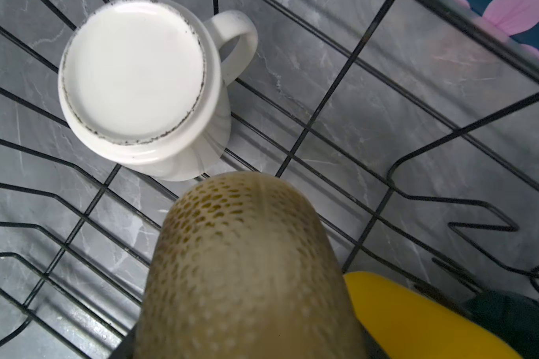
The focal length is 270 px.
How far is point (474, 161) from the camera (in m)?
0.234
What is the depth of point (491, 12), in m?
0.247
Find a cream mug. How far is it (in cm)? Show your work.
Pixel: (144, 75)
Edges: (124, 165), (174, 2)
Apparent size = √((174 - 124)² + (165 - 2)²) = 170 px
Physical size ≈ 7.7 cm
Distance = focal length × physical size / apparent size = 270 × 7.7 / 170 = 12.2 cm
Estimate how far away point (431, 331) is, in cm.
11.2
